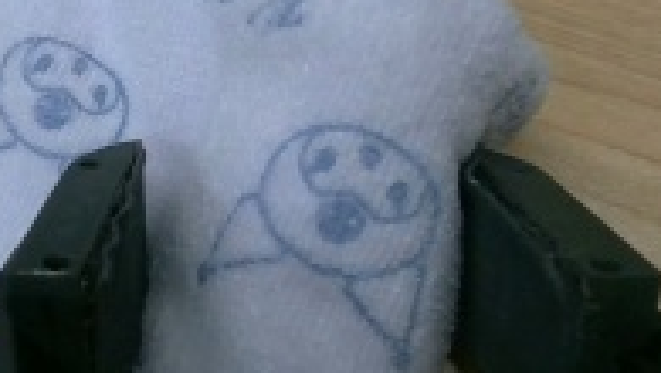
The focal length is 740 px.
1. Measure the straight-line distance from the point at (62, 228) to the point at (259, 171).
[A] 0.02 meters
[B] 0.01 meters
[A] 0.02 meters
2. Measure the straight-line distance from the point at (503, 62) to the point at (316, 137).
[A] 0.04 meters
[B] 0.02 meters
[B] 0.02 meters
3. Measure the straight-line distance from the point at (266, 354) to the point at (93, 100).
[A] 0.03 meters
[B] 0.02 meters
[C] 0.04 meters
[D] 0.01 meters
[C] 0.04 meters
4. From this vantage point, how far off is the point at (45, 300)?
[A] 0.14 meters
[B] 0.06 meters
[B] 0.06 meters
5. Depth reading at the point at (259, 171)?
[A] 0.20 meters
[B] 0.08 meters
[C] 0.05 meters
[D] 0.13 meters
[B] 0.08 meters
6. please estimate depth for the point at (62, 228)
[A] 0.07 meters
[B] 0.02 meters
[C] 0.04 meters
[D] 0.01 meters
[A] 0.07 meters
